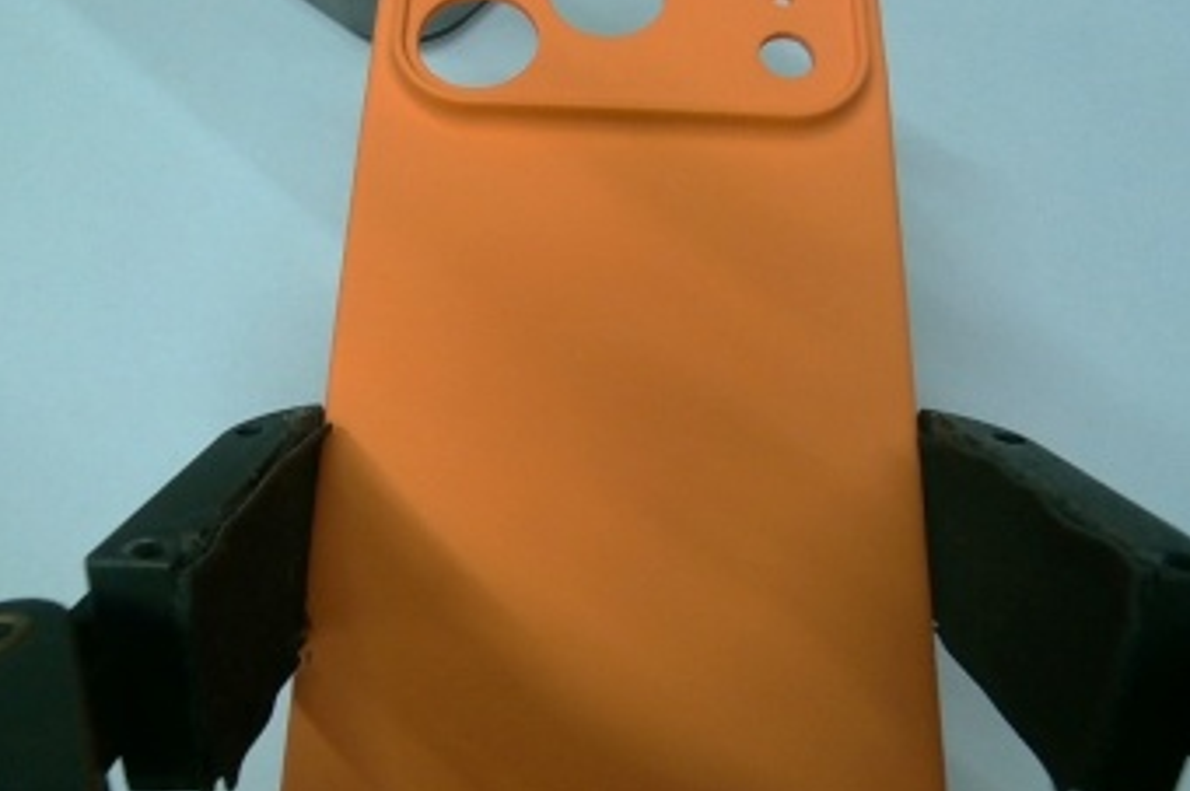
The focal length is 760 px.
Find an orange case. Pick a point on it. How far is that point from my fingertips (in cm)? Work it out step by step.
Where the fingertips would meet: at (598, 436), depth ≈ 11.2 cm
Orange case: at (624, 596), depth ≈ 7.8 cm
Forward = object depth - fingertip depth = 7.8 - 11.2 = -3.4 cm
Right of the fingertips ≈ 0.0 cm
Down from the fingertips ≈ 1.4 cm
Straight-line distance = sqrt(forward^2 + right^2 + down^2) = sqrt((-3.4)^2 + 0.0^2 + 1.4^2) = 3.7 cm
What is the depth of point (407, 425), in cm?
8.3
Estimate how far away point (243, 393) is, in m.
0.158
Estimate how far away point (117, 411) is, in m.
0.159
